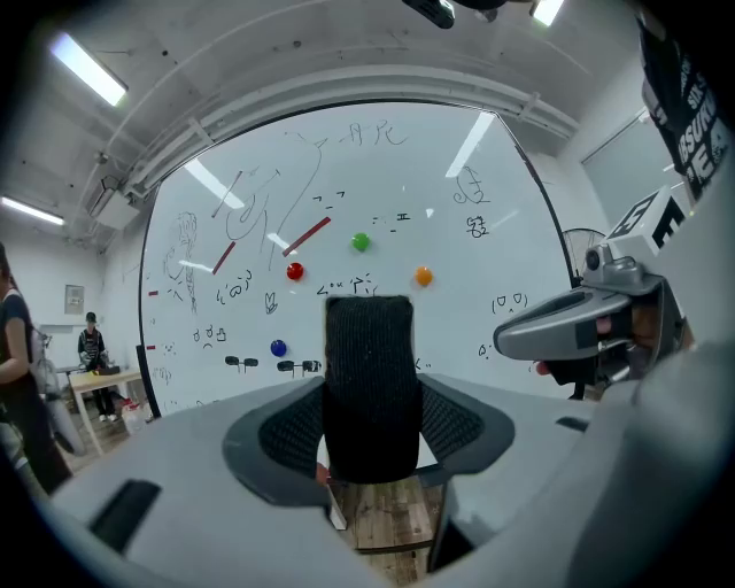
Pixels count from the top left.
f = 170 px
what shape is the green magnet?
round
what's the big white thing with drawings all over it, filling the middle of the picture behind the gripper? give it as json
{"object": "whiteboard"}
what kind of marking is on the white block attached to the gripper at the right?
it has a bold black and white pattern, like a printed marker tag.
Ranking pixel (480,325) and pixel (334,372) by distance from the camera, which comes out farther?
pixel (480,325)
Tell me the distance from the camera to pixel (427,237). Answer in centimetres.
29.3 centimetres
Guess how far the point near (369,386) is from the lens. Answer in centimetres.
7.9 centimetres
how far away is the board near (345,183) from the camera in this shot
Answer in centimetres.
30.5 centimetres
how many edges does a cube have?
twelve edges
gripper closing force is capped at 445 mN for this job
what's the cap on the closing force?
the closing force is capped at 445 mN.
